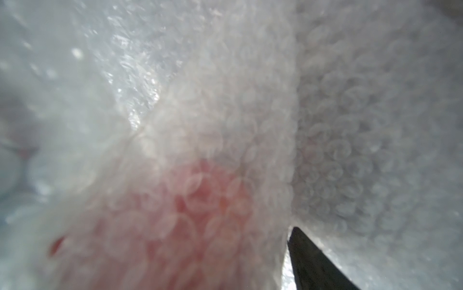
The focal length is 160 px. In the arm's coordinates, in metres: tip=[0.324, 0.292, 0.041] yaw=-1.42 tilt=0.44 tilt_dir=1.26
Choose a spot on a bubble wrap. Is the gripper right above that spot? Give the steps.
Bubble wrap: at (142, 242)
Spot straight below the gripper: (241, 209)
Error right in the image ≈ -0.034 m
Error up in the image ≈ 0.007 m, ignoring height (the point only appears below the landing spot because of the viewpoint)
Image right, in the arm's axes = (cos(yaw), sin(yaw)) = (cos(-1.42), sin(-1.42)) = (0.150, -0.989)
Image up, in the arm's axes = (-sin(yaw), cos(yaw)) = (0.989, 0.150)
Move = error right · image right + error up · image up = -0.034 · (0.150, -0.989) + 0.007 · (0.989, 0.150) = (0.002, 0.035) m
Goal = tip + move = (0.324, 0.292) + (0.002, 0.035) = (0.326, 0.327) m
Distance to move = √(0.002² + 0.035²) = 0.035 m
Lined up (within 0.02 m)? 0.035 ≥ 0.02, so no
